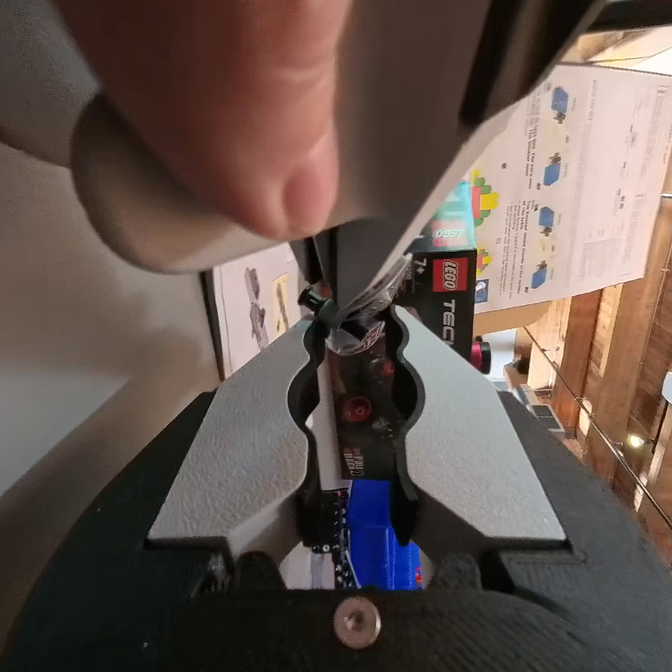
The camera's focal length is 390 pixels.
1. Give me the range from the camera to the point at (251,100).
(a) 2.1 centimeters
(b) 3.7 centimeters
b
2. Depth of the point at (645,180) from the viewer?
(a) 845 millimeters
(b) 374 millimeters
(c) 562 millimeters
c
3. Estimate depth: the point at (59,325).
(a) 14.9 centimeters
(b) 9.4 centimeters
b
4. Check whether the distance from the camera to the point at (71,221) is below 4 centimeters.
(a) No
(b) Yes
a
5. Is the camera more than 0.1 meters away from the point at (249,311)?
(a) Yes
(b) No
a
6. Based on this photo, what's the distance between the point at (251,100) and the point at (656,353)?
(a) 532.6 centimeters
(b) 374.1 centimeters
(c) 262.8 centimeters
a
